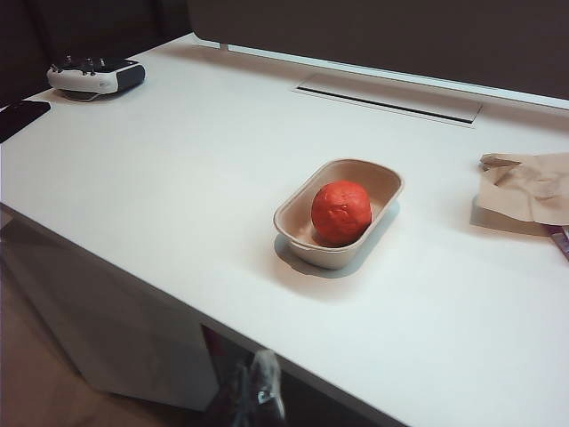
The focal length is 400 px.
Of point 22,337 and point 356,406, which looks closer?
point 356,406

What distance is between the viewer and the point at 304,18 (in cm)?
92.2

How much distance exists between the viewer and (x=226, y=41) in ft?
3.58

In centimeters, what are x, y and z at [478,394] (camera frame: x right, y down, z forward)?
(16.3, 15.7, 35.1)

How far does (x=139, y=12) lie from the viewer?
9.187ft

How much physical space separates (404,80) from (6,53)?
2.13 meters

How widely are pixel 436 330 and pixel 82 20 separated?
275.0cm

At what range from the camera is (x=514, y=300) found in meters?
0.43

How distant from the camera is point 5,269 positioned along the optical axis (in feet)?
2.69

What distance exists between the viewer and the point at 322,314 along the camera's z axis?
42.2 cm

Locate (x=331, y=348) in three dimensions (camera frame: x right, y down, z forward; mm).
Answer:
(40, 131, 392)

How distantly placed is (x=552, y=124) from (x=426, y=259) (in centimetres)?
43.8

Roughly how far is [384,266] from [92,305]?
2.077 ft

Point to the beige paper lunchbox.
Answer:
[300,238]

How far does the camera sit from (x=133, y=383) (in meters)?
1.04

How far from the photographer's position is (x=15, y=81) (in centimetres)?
216.4

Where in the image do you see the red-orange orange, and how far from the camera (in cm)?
(340, 213), 45.5 cm

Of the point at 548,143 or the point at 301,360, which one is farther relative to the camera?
the point at 548,143

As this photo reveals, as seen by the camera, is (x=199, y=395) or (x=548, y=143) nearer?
(x=548, y=143)
